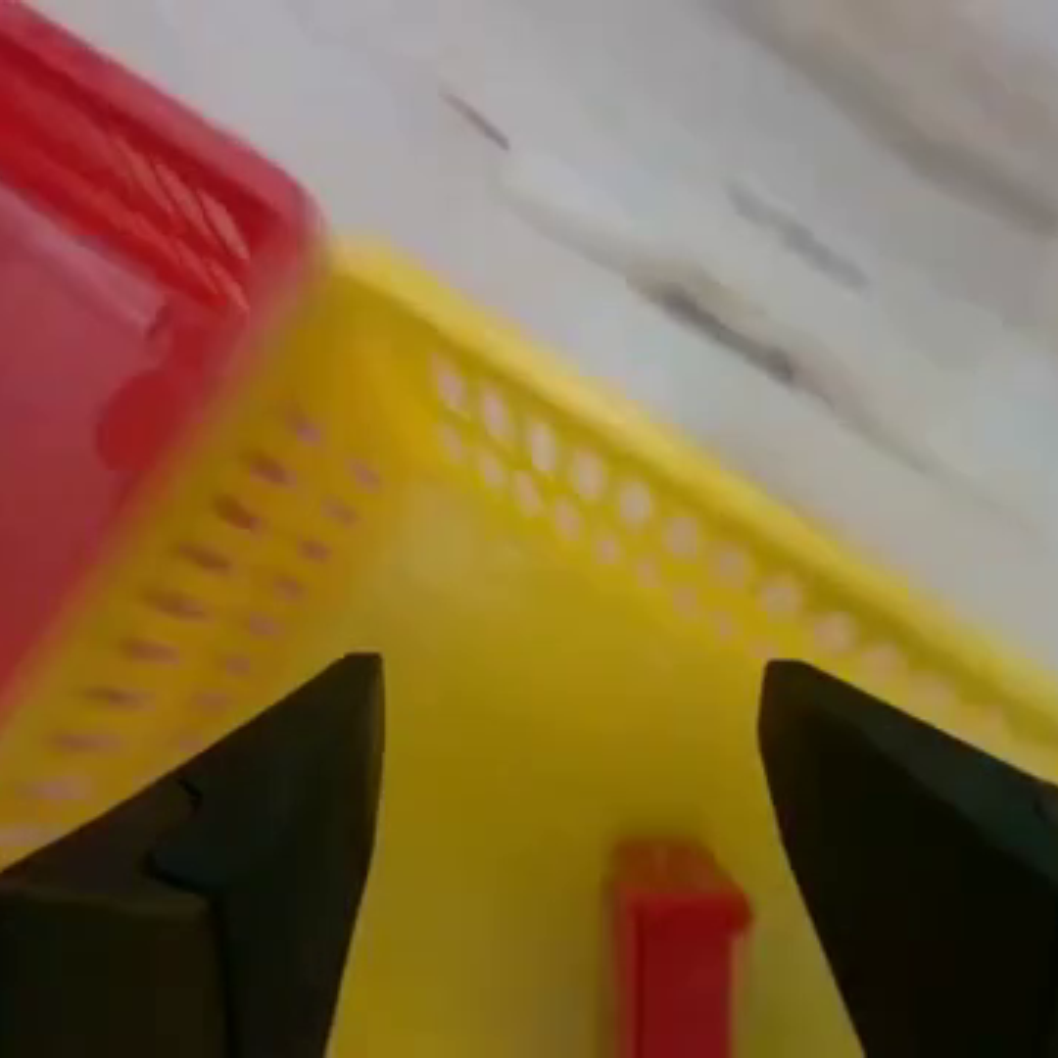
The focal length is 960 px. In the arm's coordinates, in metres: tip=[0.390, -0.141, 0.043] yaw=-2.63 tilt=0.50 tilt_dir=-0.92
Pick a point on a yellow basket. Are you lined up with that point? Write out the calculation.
Yellow basket: at (424, 615)
Spot straight below the gripper: (573, 685)
Gap right in the image ≈ -0.025 m
Gap up in the image ≈ 0.011 m
Image right, in the arm's axes = (cos(yaw), sin(yaw)) = (cos(-2.63), sin(-2.63)) = (-0.872, -0.490)
Image up, in the arm's axes = (-sin(yaw), cos(yaw)) = (0.490, -0.872)
Move = gap right × image right + gap up × image up = -0.025 × (-0.872, -0.490) + 0.011 × (0.490, -0.872) = (0.027, 0.003) m
New position = tip + move = (0.390, -0.141) + (0.027, 0.003) = (0.417, -0.138) m
Distance to move = √(0.027² + 0.003²) = 0.027 m
Lined up (within 0.02 m)? 0.027 ≥ 0.02, so no
